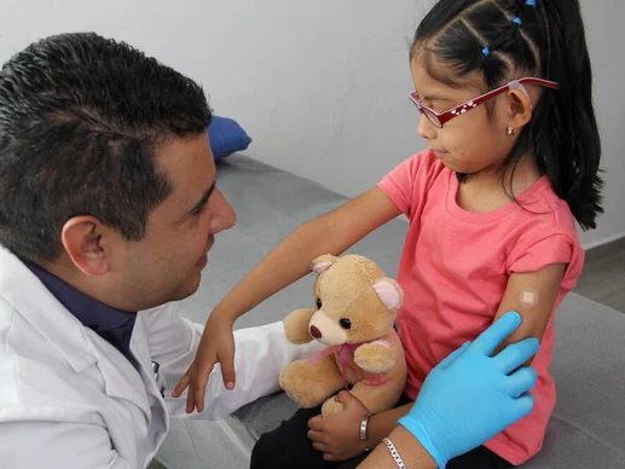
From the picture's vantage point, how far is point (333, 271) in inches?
37.5

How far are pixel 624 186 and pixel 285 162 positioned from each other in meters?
1.81

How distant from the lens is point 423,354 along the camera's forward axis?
1.03 m

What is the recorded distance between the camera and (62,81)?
0.73 metres

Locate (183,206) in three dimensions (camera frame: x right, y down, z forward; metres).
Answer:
(-0.17, -0.04, 0.82)

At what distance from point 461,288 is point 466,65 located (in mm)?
337

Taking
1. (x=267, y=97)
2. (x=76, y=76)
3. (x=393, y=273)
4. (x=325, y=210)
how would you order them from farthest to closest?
(x=267, y=97) > (x=325, y=210) > (x=393, y=273) > (x=76, y=76)

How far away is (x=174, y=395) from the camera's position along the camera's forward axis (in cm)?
107

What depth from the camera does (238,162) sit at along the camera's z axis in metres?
2.13

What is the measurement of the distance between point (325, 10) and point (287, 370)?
1523 millimetres

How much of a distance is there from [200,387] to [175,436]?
62cm

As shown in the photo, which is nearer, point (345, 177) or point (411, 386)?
point (411, 386)

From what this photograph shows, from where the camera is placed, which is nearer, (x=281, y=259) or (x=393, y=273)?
(x=281, y=259)

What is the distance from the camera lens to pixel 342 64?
2307 mm

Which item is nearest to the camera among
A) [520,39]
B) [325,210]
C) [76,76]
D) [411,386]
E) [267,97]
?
[76,76]

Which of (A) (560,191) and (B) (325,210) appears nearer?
(A) (560,191)

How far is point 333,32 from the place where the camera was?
7.37ft

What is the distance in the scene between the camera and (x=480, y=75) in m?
0.88

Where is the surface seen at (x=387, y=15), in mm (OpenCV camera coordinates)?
(280, -819, 2332)

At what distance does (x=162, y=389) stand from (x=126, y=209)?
47 cm

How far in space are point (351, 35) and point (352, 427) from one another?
167cm

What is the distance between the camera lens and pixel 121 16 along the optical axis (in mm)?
1899

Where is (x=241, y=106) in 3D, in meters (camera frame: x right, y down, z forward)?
(-0.25, -0.45, 2.20)
